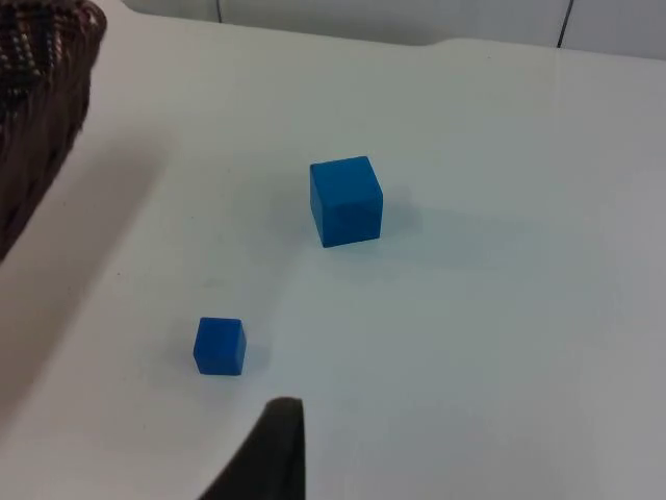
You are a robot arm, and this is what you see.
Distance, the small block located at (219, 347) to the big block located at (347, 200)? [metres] about 0.150 metres
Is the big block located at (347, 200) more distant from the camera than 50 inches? no
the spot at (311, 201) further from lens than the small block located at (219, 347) yes
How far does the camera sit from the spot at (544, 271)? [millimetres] about 506 millimetres
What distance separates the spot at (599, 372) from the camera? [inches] about 17.6 inches
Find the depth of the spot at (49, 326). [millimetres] about 473 millimetres
